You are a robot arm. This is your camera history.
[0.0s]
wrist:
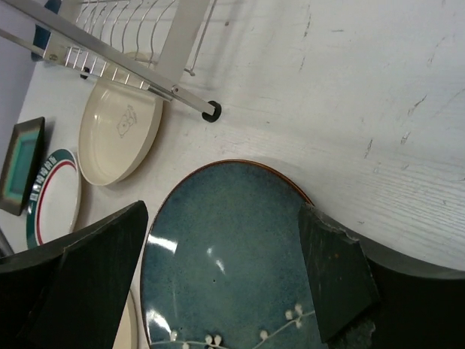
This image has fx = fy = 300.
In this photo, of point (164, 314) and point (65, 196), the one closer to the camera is point (164, 314).
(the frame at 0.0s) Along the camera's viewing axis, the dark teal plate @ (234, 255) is 26 centimeters out.
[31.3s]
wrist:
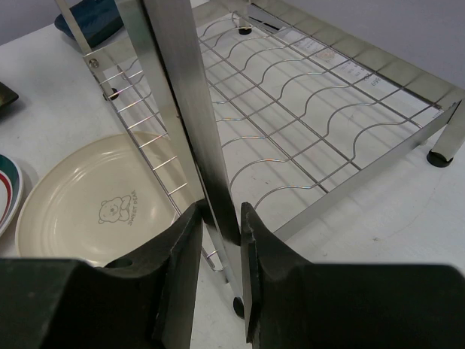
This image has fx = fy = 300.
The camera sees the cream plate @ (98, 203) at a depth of 34 centimeters.
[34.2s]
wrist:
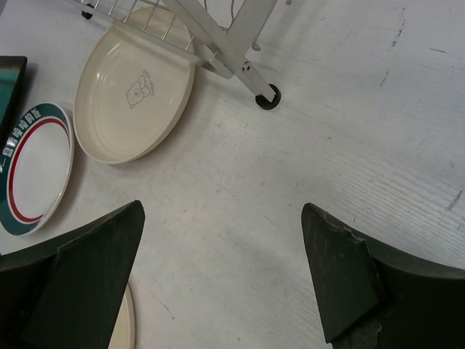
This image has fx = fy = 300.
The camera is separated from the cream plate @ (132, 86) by 38 centimeters.
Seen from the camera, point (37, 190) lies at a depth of 45 centimeters.
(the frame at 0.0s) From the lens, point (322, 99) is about 25 centimeters away.
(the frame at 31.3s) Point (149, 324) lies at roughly 6 centimeters from the camera.
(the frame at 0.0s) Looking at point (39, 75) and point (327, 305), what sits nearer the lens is point (327, 305).
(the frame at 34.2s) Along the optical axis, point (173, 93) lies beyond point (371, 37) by 10 centimeters.
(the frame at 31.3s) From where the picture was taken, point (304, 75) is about 44 centimeters away.
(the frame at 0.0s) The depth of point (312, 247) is 12 centimeters.
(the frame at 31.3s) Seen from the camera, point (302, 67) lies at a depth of 45 centimeters.
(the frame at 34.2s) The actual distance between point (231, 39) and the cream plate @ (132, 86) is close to 20 centimeters.
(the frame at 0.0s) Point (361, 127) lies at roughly 23 centimeters from the camera.
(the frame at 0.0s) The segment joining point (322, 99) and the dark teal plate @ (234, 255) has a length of 16 centimeters.
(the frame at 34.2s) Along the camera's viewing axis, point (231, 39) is 22 centimeters out.
